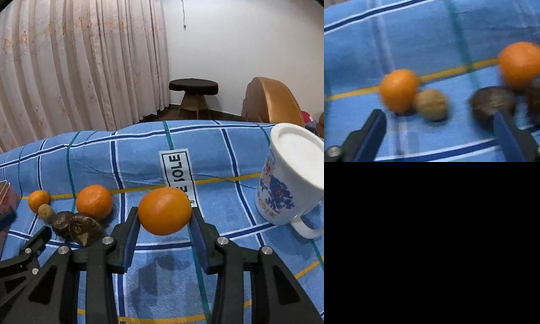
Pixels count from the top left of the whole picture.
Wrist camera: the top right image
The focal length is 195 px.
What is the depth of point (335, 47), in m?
0.191
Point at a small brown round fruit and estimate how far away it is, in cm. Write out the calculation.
Position in the image: (431, 104)
Opposite edges: (415, 105), (449, 105)
Apparent size = 449 - 415 = 34 px
Real size ~ 2.7 cm
Distance = focal length * real size / apparent size = 195 * 2.7 / 34 = 15.5 cm
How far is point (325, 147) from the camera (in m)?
0.145
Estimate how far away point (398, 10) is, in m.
0.192
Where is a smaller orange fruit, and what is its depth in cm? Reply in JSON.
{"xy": [399, 90], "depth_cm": 15.3}
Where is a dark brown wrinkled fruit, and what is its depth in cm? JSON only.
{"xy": [491, 102], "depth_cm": 13.6}
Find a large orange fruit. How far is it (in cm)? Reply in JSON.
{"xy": [521, 64], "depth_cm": 15.1}
